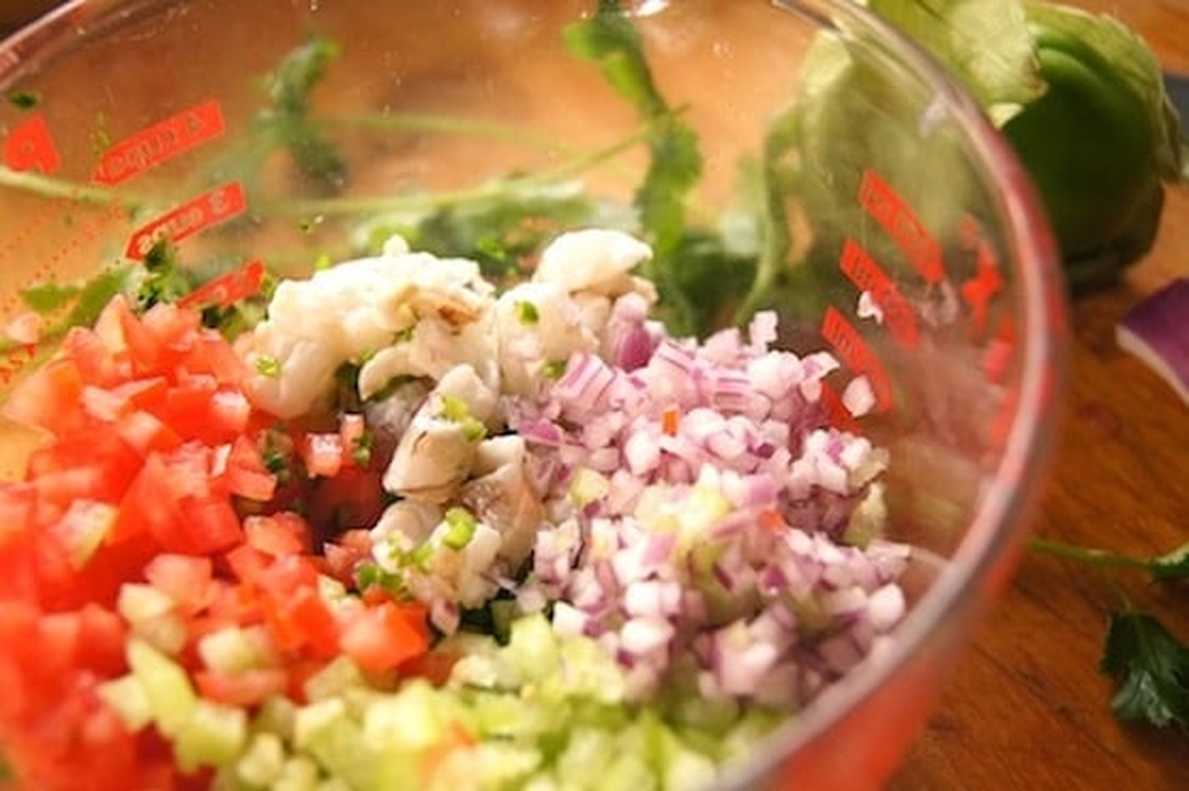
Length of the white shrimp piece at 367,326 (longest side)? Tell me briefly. It measures roughly 0.044 m.
